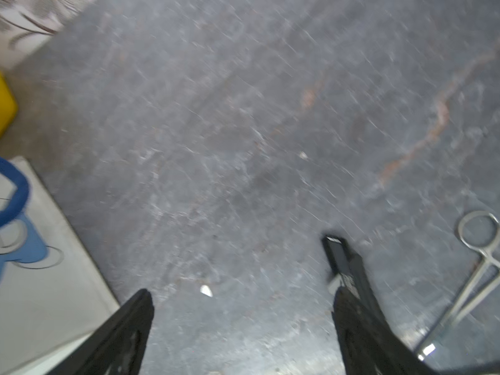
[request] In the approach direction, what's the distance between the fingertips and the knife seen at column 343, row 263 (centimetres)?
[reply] 7
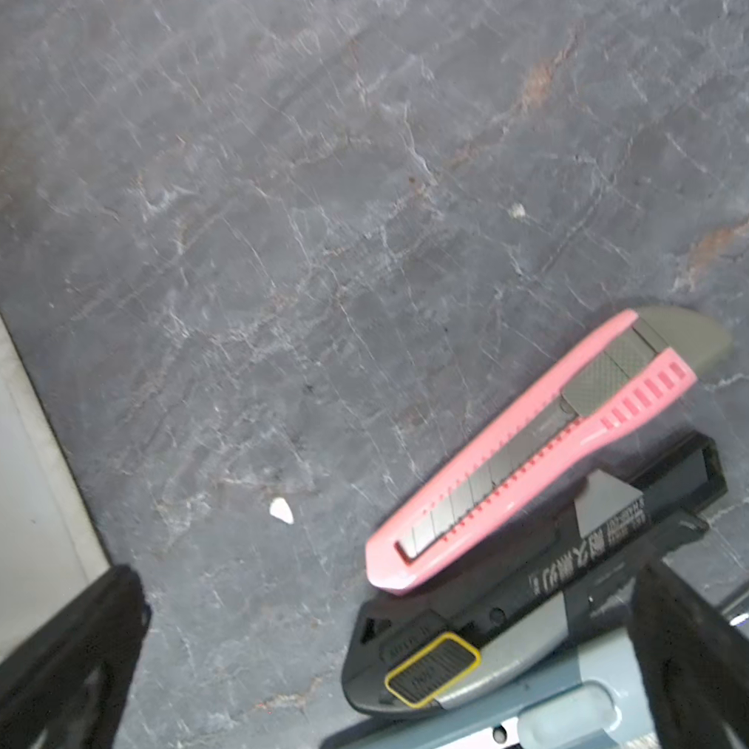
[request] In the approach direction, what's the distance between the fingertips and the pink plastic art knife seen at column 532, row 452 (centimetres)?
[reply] 9
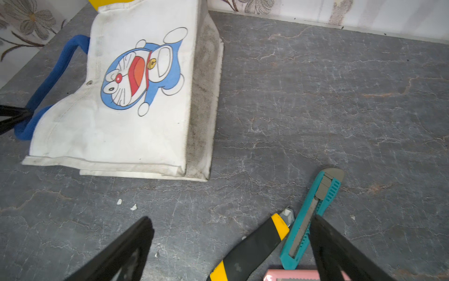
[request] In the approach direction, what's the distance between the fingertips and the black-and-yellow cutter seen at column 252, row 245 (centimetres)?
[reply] 7
